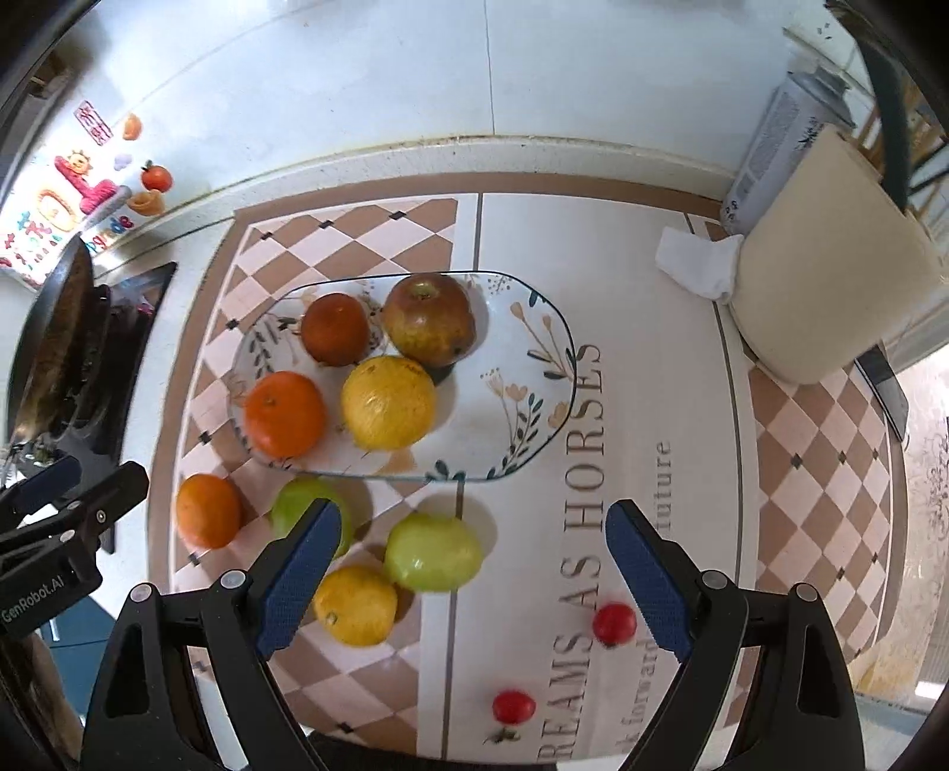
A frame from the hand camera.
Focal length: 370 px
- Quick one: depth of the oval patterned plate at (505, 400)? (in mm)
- Approximately 260 millimeters.
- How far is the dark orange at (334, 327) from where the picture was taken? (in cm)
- Approximately 23.4 centimeters.
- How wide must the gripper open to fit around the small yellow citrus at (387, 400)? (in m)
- Approximately 0.059 meters.
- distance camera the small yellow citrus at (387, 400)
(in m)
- Approximately 0.209 meters.
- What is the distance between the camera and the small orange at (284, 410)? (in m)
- Approximately 0.221 meters.
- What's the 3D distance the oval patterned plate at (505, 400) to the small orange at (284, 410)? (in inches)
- Approximately 6.0 inches.
